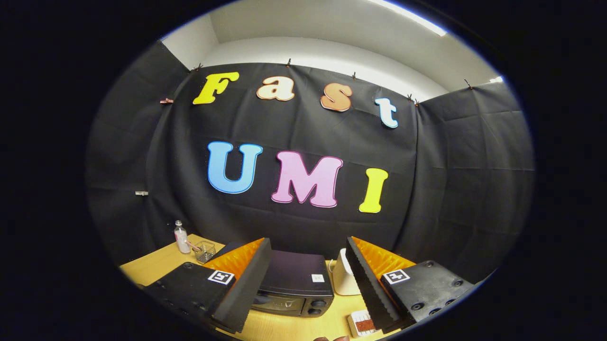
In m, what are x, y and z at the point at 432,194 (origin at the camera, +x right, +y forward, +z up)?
(0.862, 0.821, -0.140)

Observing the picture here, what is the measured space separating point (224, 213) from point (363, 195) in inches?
32.20

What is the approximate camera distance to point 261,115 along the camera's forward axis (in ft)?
2.63

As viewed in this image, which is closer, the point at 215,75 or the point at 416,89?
the point at 215,75

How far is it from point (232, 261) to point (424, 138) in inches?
53.02

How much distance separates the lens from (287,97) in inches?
32.65

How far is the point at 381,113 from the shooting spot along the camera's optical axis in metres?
0.93

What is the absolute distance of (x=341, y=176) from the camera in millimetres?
866

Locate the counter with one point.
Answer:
[156, 265]

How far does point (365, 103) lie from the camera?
0.92 meters

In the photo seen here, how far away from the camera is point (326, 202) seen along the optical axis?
84.7cm

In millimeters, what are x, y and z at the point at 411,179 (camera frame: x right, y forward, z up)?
(751, 956, -24)

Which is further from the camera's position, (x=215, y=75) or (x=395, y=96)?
(x=395, y=96)

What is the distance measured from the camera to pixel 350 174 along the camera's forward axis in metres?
0.88

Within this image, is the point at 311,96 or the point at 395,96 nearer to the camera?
the point at 311,96

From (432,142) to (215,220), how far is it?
5.232 feet

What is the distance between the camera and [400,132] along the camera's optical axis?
957 mm

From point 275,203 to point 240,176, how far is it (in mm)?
250
